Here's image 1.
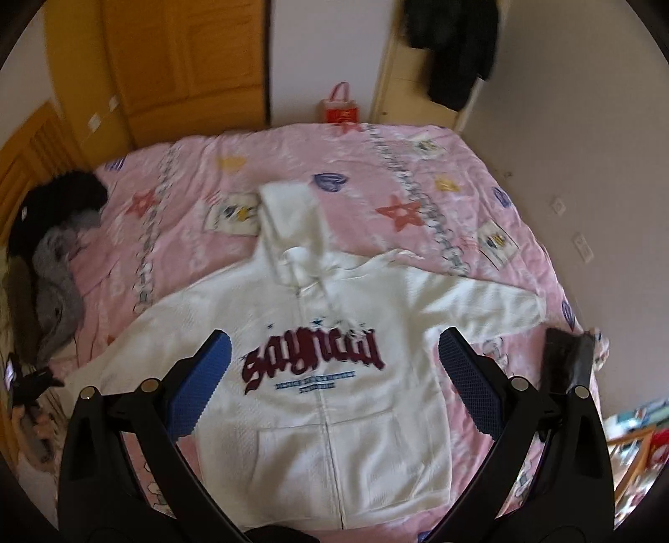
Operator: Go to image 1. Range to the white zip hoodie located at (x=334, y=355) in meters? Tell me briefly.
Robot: Approximately 0.557 m.
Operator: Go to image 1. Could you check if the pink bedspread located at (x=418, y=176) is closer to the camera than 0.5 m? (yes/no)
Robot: no
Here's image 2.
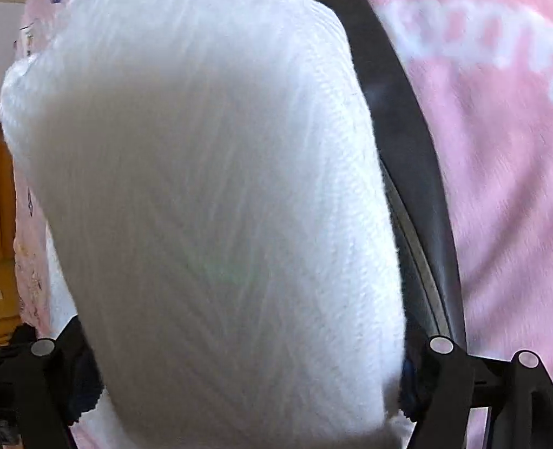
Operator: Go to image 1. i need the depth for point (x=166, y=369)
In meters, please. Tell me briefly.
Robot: Approximately 0.474 m.
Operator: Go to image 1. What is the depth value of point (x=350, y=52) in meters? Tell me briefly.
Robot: Point (x=350, y=52) sits about 1.333 m away.
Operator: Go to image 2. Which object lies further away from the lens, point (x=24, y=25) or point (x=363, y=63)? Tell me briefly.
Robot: Probably point (x=24, y=25).
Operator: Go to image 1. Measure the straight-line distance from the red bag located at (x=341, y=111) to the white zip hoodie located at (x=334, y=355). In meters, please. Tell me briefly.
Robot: Estimated: 1.609 m.
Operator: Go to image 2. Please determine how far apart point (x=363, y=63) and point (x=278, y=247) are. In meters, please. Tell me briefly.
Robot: Estimated: 0.136 m.
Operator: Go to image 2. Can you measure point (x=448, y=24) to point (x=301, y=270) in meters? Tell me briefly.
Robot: My estimate is 0.180 m.
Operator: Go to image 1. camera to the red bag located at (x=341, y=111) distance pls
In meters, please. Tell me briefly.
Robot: Maybe 1.575 m.
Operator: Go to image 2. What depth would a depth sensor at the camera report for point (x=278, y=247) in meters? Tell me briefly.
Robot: Somewhere near 0.065 m.
